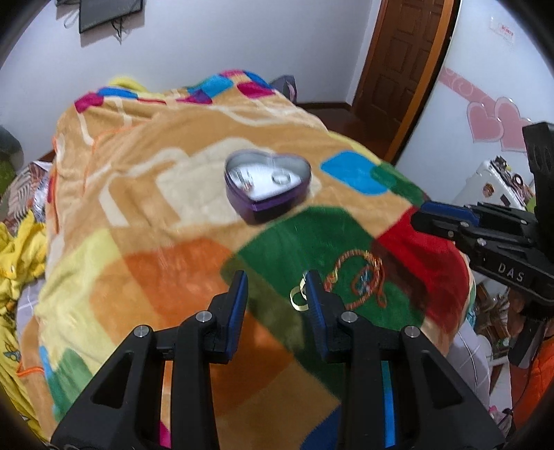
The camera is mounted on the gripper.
- Q: distance between the patterned blanket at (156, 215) and the heart-shaped tin at (267, 187)? [millimeters]
- 129 millimeters
- how wide would u say the heart-shaped tin is
[millimeters]
- 88 millimeters
